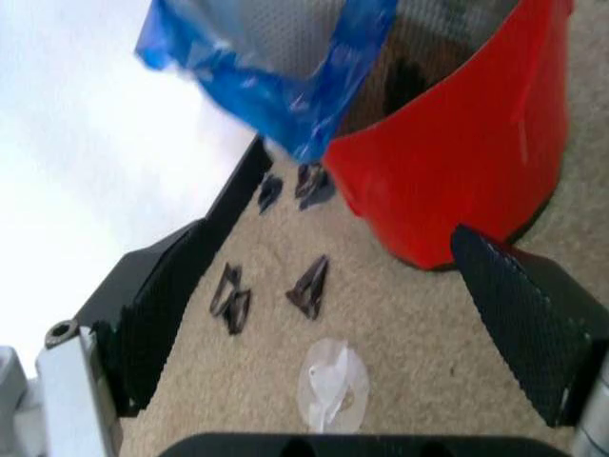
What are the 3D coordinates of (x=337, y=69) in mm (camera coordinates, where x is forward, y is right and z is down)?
(126, 14, -49)

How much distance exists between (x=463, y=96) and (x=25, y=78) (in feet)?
1.530

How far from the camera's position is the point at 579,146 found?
0.253m

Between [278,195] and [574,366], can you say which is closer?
[574,366]

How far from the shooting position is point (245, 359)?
15.37 inches

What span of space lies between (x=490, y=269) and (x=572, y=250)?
0.190 metres

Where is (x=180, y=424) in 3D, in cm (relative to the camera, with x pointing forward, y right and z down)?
(42.0, -16.7, 20.0)

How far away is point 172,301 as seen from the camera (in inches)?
3.67

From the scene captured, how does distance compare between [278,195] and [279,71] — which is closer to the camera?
[279,71]

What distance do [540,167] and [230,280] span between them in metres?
0.382

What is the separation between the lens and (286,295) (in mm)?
378

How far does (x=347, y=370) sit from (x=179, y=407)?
27.5 centimetres

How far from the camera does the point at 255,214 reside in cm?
50.8

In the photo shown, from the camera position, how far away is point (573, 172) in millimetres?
248

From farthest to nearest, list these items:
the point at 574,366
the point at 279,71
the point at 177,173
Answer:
1. the point at 177,173
2. the point at 279,71
3. the point at 574,366

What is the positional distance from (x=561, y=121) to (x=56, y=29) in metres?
0.514

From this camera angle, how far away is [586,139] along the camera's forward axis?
252 mm

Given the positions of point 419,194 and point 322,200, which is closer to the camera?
point 419,194

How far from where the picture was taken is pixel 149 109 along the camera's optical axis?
1.416ft

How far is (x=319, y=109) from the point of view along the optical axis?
0.132 meters

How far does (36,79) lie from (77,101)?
41mm

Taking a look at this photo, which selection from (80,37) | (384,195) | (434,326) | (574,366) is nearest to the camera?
(574,366)

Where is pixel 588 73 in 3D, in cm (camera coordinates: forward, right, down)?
(27.2, 25.4, -10.3)
